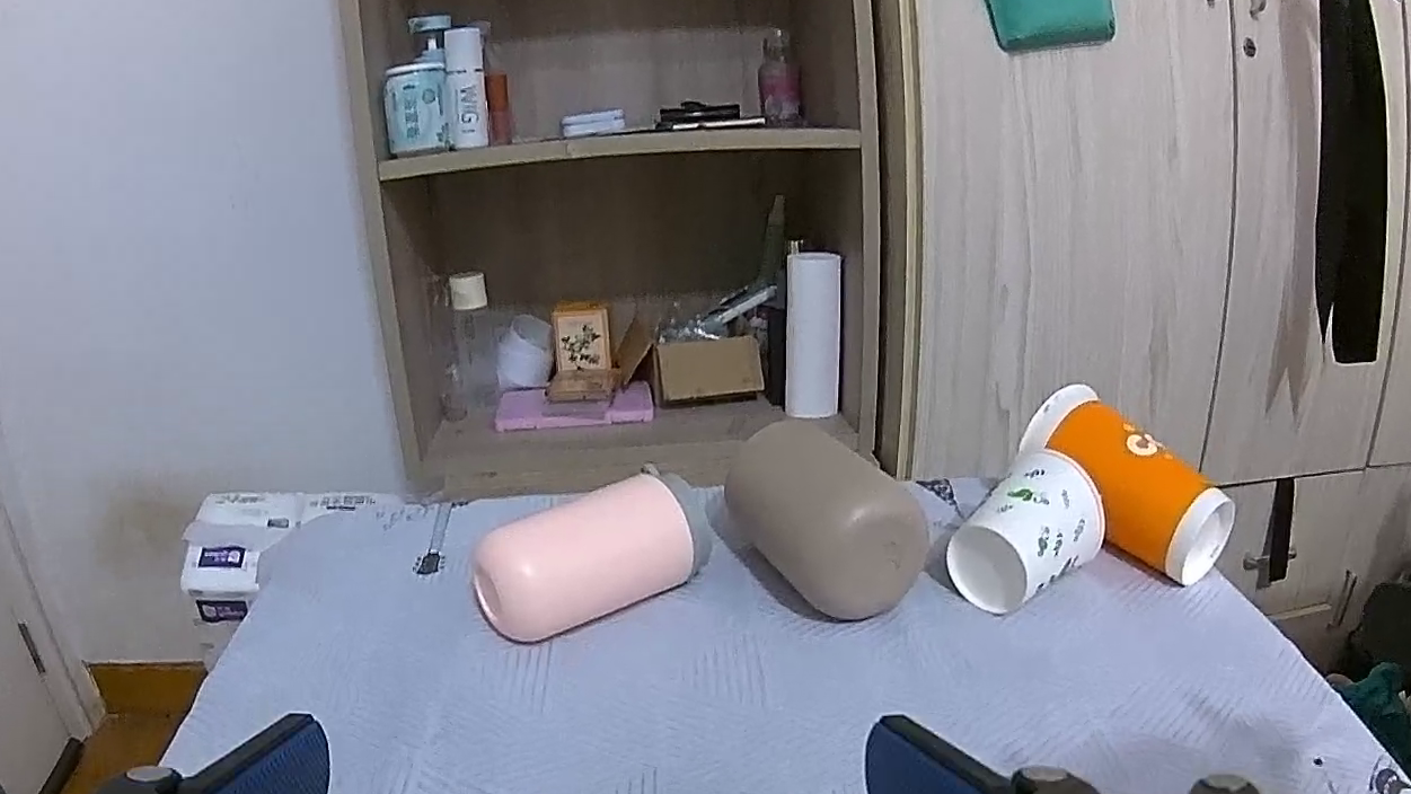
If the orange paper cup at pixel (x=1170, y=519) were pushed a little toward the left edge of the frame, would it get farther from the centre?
No.
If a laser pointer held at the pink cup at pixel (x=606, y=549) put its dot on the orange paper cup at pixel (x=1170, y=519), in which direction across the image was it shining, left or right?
Right.
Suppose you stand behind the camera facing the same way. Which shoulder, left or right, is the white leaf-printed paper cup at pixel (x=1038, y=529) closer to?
Right.
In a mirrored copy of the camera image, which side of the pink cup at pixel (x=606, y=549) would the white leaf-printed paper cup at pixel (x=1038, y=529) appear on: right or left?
Left.
